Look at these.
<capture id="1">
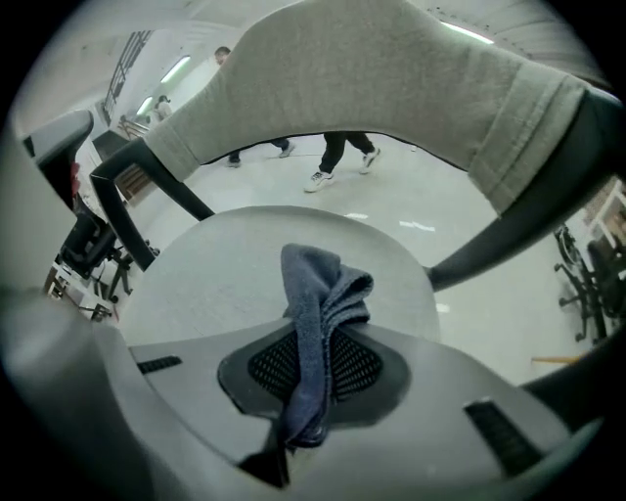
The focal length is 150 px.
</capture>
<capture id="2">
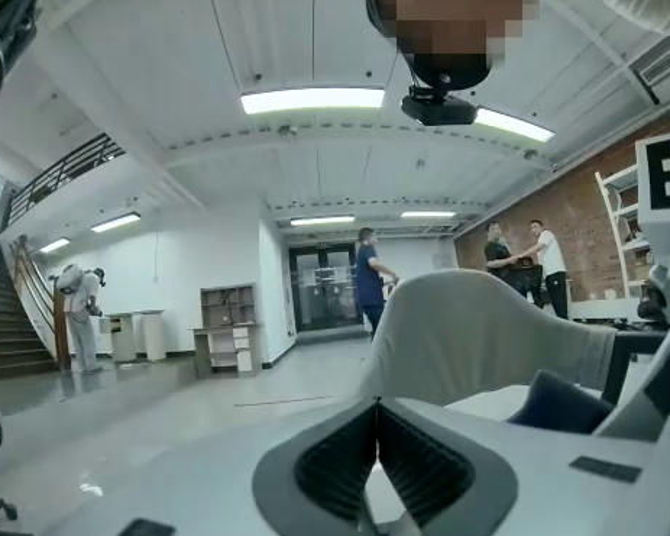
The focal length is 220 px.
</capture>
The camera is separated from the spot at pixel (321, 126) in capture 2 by 2.45 m.
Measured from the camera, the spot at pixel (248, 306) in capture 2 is 3.21 m away.
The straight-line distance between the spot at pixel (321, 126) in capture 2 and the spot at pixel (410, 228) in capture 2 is 3.00 m.
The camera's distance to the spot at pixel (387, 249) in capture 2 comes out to 4.69 m.
